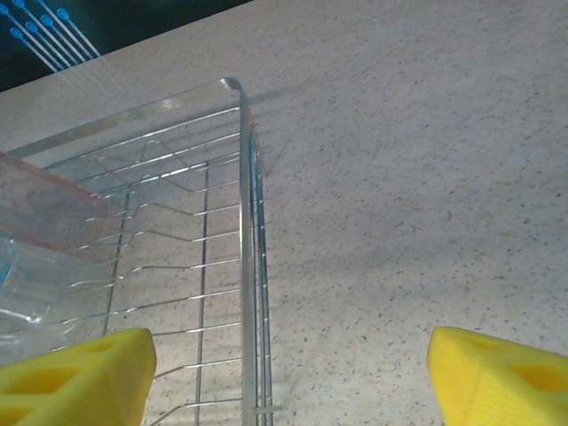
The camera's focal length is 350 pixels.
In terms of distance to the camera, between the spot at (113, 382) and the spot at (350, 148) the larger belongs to the spot at (350, 148).
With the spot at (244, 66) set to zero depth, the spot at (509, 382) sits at -0.442 m.
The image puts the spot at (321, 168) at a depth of 0.378 m.
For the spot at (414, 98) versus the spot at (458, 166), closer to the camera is the spot at (458, 166).
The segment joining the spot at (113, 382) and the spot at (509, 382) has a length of 0.078 m.
